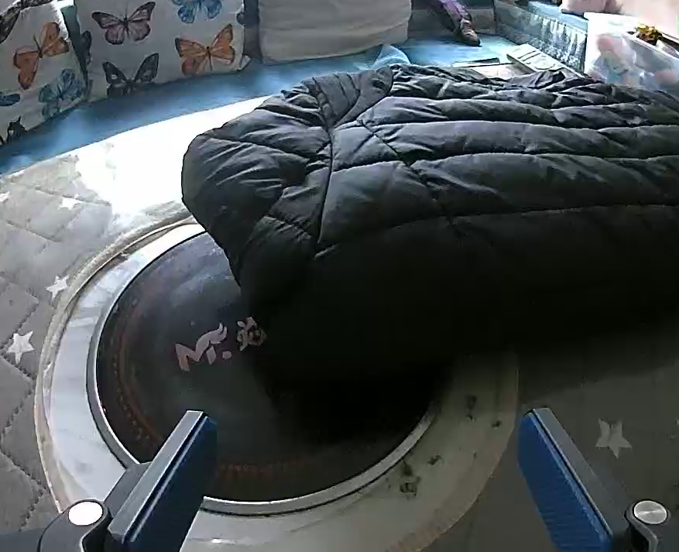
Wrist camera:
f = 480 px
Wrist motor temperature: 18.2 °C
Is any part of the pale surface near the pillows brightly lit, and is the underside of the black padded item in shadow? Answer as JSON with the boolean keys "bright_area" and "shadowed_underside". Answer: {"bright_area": true, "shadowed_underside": true}
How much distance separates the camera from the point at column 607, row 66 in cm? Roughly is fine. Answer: Roughly 149 centimeters.
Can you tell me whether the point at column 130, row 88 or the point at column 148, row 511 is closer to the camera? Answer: The point at column 148, row 511.
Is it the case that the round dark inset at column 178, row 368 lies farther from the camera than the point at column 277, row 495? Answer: Yes.
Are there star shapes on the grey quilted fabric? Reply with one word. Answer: Yes
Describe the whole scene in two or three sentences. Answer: A black puffy quilted jacket or similar padded item lies over part of a round table with a dark circular centre and a pale rim. Behind it is blue seating with pillows, some printed with butterflies, and a clear bin stands at the upper right. Two blue-and-grey gripper fingers reach in from the bottom of the view.
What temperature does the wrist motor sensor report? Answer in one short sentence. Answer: The wrist motor temperature is 18.2 °C.
